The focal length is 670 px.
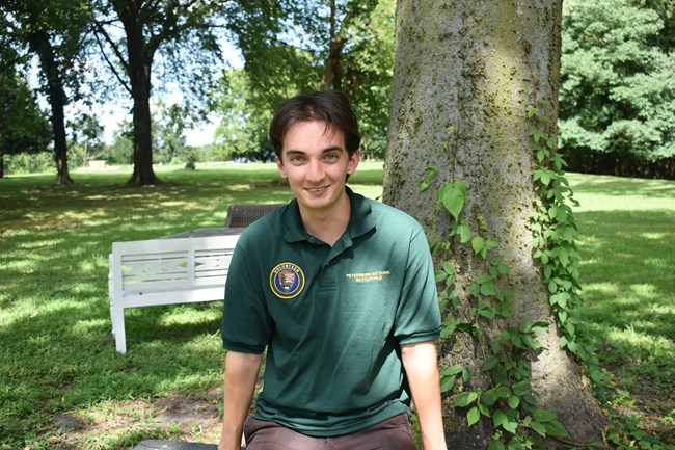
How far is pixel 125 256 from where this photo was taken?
5.39 metres

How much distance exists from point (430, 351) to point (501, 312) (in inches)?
42.2

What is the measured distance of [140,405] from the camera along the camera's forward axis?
169 inches

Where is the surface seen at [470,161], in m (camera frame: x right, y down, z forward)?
(0.63, -0.30, 3.15)

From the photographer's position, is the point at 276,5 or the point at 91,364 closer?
the point at 91,364

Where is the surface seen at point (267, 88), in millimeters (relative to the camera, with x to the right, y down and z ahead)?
(-2843, -5517, 27141)

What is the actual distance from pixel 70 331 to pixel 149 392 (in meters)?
1.82

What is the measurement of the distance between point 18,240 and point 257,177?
937 inches

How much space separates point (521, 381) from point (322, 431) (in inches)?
53.4

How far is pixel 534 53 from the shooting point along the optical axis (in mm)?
3160

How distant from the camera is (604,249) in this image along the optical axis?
391 inches

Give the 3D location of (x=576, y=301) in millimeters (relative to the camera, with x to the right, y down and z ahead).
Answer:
(1192, 383, 3332)

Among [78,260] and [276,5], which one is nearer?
[78,260]

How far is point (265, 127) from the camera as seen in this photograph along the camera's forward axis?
57438 mm

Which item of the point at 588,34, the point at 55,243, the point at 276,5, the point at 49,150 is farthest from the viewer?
the point at 49,150

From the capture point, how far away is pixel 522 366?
318 centimetres

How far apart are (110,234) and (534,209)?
10.9 meters

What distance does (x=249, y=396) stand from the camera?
2.21 meters

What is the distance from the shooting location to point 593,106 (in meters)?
35.3

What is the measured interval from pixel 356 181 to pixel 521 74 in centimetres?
2567

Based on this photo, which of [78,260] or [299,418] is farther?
[78,260]

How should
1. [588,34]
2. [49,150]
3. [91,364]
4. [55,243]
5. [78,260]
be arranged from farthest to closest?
[49,150], [588,34], [55,243], [78,260], [91,364]

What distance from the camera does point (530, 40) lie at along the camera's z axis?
10.3 ft
